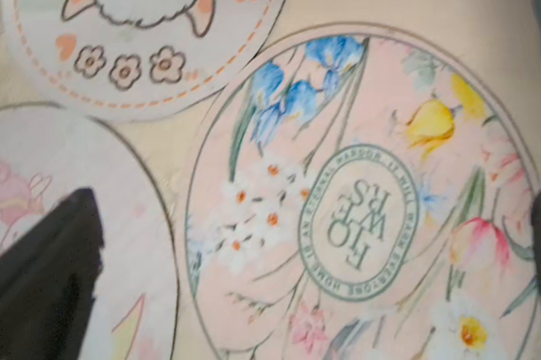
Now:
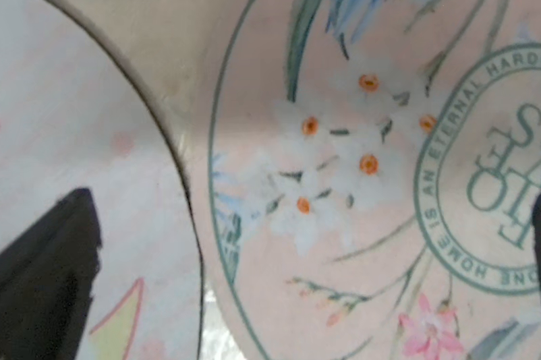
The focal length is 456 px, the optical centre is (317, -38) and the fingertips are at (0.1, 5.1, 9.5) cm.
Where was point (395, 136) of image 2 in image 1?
[287, 201]
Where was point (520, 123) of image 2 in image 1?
[356, 191]
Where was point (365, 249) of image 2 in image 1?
[270, 272]
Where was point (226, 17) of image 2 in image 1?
[199, 135]
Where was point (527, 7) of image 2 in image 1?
[357, 123]
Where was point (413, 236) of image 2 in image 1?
[297, 263]
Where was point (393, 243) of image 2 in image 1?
[286, 268]
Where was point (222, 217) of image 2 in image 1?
[191, 254]
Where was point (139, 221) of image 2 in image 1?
[144, 257]
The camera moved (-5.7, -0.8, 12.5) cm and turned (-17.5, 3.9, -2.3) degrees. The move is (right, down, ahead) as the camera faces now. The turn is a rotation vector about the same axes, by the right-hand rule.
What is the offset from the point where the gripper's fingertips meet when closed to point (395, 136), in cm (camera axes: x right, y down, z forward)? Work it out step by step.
In image 1: (287, 201)
Lens distortion: small
Without the rotation = (287, 201) rotated by (17.5, -3.9, 2.3) degrees = (254, 43)
Disparity in x = 254 - 395 = -141 px
Pixels from centre = 254 - 317 = -63 px
Depth = (focal length * move right - pixels from centre * move ahead) / disparity = (456 * (-5.7) - (-63) * 12.5) / (-141) = (-2599.2 - (-787.5)) / (-141) = -1811.7 / (-141) = 12.8 cm
Right of the camera ≈ 2.2 cm
Down from the camera ≈ 4.6 cm
Offset = (right, down, depth) - fingertips = (2.2, 4.6, 12.8) - (0.1, 5.1, 9.5) = (2.1, -0.5, 3.3) cm
If I closed now, would that point be between the fingertips? no
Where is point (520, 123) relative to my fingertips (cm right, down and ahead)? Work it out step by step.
In image 1: (356, 191)
Lens distortion: small
Without the rotation = (356, 191) rotated by (17.5, -3.9, 2.3) degrees = (317, 36)
Disparity in x = 317 - 520 = -203 px
Pixels from centre = 317 - 317 = 0 px
Depth = (focal length * move right - pixels from centre * move ahead) / disparity = (456 * (-5.7) - 0 * 12.5) / (-203) = (-2599.2 - 0) / (-203) = -2599.2 / (-203) = 12.8 cm
Right of the camera ≈ 5.7 cm
Down from the camera ≈ 4.2 cm
Offset = (right, down, depth) - fingertips = (5.7, 4.2, 12.8) - (0.1, 5.1, 9.5) = (5.6, -0.9, 3.3) cm
If I closed now, would that point be between the fingertips? no
